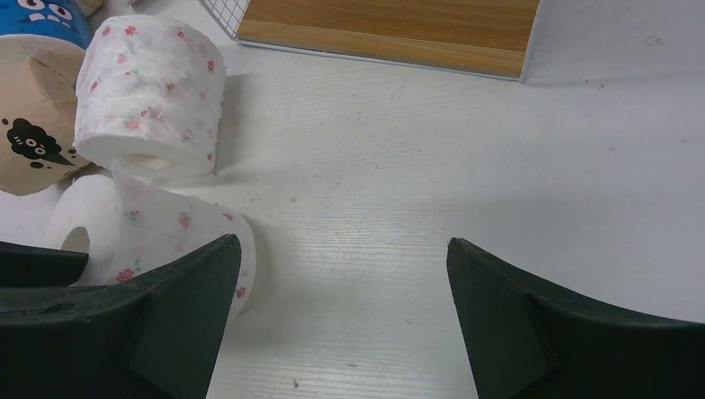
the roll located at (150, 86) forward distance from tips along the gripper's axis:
17.3 centimeters.
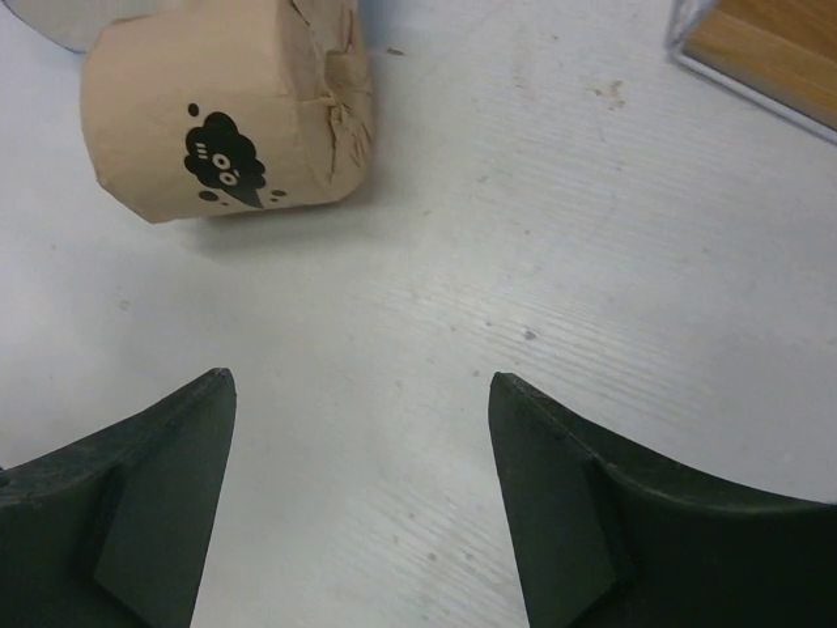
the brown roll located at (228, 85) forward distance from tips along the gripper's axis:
14.5 centimeters.
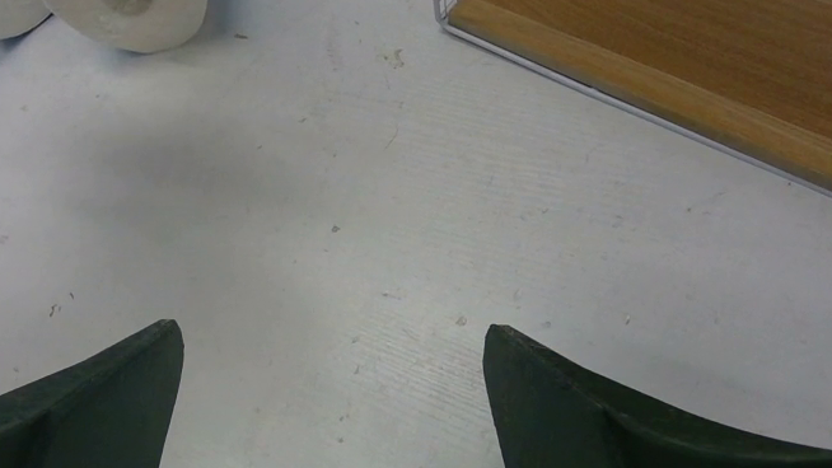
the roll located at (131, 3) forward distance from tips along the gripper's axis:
30.7 centimeters.
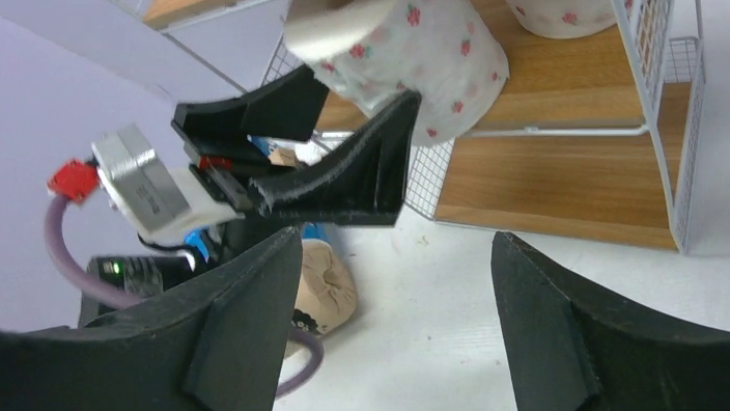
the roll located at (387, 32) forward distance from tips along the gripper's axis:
13.6 centimeters.
